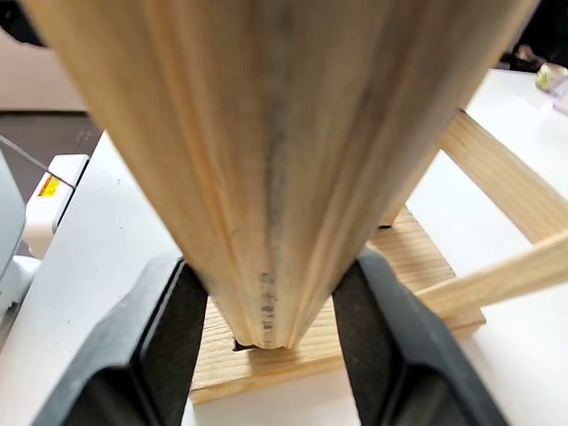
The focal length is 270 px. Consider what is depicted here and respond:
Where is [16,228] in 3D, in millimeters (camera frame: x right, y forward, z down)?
(-197, 199, 0)

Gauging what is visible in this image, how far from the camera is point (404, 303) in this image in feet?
0.200

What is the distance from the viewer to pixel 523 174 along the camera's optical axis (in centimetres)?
15.3

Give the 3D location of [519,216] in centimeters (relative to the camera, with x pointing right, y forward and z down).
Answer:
(13.7, 15.3, -0.7)

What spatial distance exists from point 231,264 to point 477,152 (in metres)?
0.186

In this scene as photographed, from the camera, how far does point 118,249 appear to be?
245 millimetres

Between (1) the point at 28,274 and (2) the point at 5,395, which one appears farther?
(1) the point at 28,274

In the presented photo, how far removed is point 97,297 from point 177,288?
195 millimetres

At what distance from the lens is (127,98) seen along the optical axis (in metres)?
0.034

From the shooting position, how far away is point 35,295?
214 millimetres

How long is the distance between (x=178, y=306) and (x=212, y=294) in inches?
0.73

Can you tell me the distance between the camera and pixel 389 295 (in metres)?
0.063

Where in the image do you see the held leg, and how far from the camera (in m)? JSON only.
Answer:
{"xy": [266, 161], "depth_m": 0.039}

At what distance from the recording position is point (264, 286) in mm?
73

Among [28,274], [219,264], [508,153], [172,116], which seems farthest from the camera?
[28,274]

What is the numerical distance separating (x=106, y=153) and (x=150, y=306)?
33.7 centimetres

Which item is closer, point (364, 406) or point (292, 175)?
point (292, 175)

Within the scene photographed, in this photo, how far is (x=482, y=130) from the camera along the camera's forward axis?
0.567 ft
